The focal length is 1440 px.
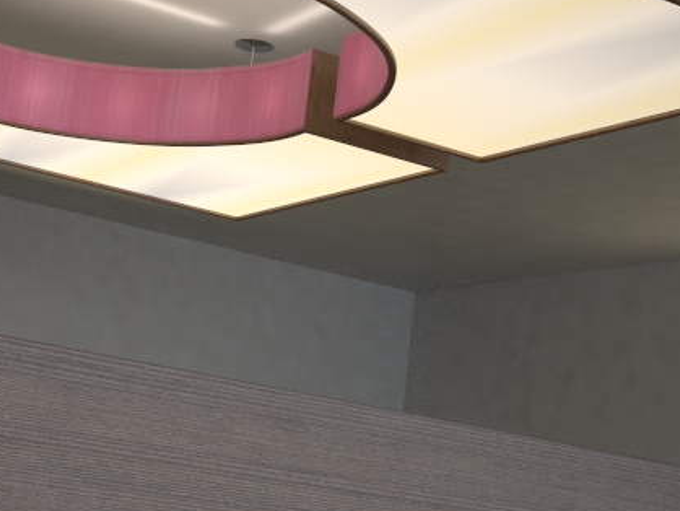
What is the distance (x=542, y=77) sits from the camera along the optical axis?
3144 millimetres

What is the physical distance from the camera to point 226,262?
861 cm

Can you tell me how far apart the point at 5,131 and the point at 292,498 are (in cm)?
298

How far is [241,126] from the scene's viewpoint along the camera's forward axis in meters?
3.90

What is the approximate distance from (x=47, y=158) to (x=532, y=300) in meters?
4.54

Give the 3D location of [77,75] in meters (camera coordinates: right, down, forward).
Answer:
(-0.75, -0.51, 4.04)

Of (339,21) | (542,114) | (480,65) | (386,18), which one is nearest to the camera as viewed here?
(386,18)

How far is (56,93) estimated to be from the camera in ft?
13.2

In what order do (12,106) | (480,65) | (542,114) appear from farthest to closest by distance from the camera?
(12,106) → (542,114) → (480,65)

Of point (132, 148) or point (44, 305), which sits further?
point (44, 305)

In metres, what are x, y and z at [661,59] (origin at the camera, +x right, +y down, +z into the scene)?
(0.64, -0.40, 2.97)

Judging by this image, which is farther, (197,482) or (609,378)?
(609,378)

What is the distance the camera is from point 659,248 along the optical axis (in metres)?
7.33

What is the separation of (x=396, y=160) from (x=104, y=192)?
12.5 feet

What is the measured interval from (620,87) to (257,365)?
5.71 metres

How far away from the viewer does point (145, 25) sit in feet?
15.9

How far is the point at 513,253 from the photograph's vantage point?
25.7 feet

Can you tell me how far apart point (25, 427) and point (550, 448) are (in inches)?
21.9

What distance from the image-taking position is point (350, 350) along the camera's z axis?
9.04 m

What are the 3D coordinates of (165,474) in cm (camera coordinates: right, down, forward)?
(-15, 19, 123)

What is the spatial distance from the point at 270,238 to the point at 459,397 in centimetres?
157

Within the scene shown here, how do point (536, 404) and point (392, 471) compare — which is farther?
point (536, 404)

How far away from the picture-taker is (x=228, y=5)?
458 centimetres
